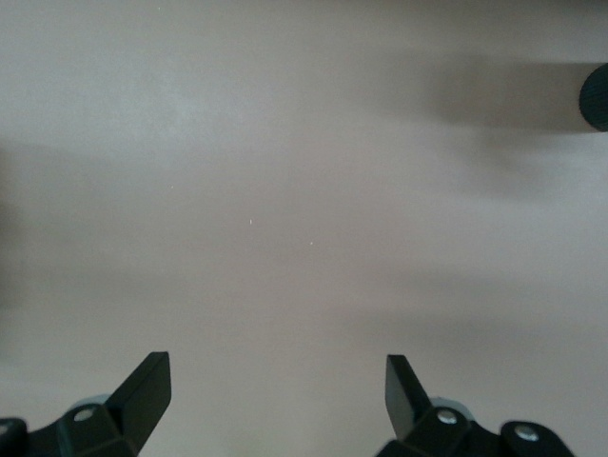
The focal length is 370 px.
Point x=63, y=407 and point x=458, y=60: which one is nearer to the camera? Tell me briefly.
Between point x=63, y=407 and point x=458, y=60, the lens is nearest to point x=458, y=60.
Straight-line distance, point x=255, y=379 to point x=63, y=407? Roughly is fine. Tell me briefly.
The Euclidean distance from point x=255, y=379 to point x=63, y=407 measures 33 cm.
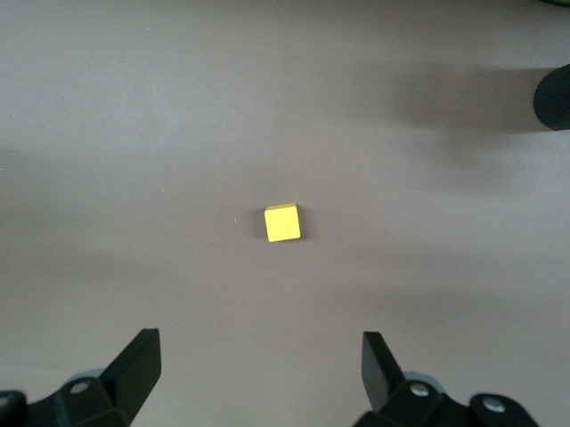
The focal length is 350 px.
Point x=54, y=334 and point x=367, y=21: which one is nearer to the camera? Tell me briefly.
Between point x=54, y=334 and point x=367, y=21, the lens is nearest to point x=367, y=21.
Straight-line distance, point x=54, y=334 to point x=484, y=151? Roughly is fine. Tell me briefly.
The Euclidean distance from point x=54, y=334 to point x=484, y=151 measures 80 cm.
